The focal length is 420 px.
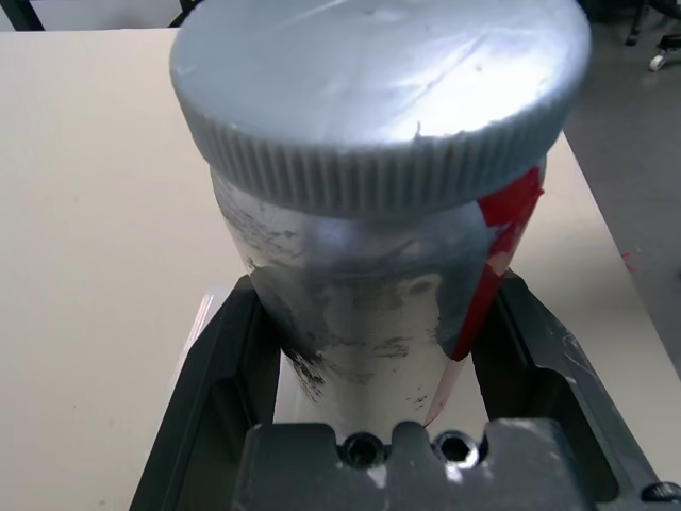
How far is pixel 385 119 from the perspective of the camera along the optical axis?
0.159ft

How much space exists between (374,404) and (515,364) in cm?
3.5

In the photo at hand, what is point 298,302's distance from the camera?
0.248 feet

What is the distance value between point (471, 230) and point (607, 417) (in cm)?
3.9

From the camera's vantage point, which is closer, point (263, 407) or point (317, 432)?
point (317, 432)

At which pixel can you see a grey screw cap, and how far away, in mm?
(383, 95), 50 mm

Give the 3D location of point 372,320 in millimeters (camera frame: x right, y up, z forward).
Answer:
(5, -11, 72)

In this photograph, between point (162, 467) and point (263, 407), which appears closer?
point (162, 467)

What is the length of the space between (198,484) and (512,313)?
0.067m

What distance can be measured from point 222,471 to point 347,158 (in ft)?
0.211

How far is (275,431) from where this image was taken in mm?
63

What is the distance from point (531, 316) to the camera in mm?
86

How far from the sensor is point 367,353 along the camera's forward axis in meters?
0.081

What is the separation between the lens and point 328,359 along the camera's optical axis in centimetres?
8.7

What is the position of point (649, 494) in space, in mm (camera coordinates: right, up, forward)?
(41, -33, 57)

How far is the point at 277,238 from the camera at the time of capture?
0.210 feet

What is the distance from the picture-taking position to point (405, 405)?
0.338ft
